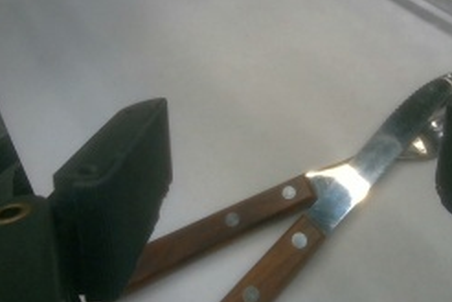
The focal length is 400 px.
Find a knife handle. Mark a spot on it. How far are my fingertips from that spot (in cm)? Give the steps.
Where the fingertips would meet: at (299, 119), depth ~ 11.2 cm
Knife handle: at (252, 293), depth ~ 14.9 cm
Forward = object depth - fingertip depth = 14.9 - 11.2 = 3.7 cm
Right of the fingertips ~ -1.4 cm
Down from the fingertips ~ 6.7 cm
Distance = sqrt(forward**2 + right**2 + down**2) = sqrt(3.7**2 + (-1.4)**2 + 6.7**2) = 7.8 cm
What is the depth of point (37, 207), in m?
0.063
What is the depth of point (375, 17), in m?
0.236
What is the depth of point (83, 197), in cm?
6.4
